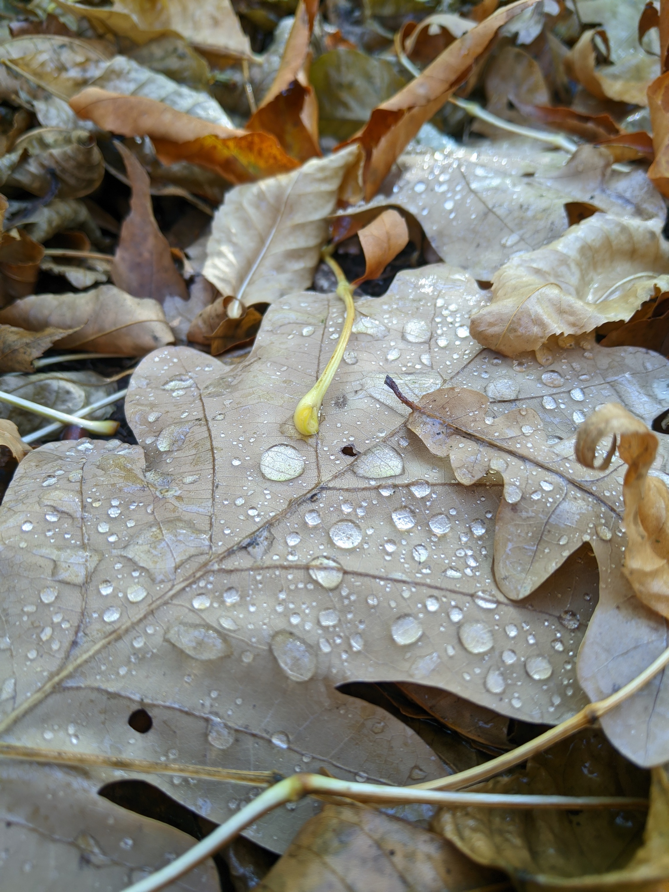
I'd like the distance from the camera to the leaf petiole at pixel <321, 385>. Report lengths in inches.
Approx. 4.1in.
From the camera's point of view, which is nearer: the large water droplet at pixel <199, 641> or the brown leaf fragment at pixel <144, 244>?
The large water droplet.
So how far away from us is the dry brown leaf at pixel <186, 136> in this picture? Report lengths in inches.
Approx. 5.6in.
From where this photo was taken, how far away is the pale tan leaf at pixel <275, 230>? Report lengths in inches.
Approx. 5.5in.
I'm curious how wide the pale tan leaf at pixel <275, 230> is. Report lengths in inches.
Approx. 1.0in.
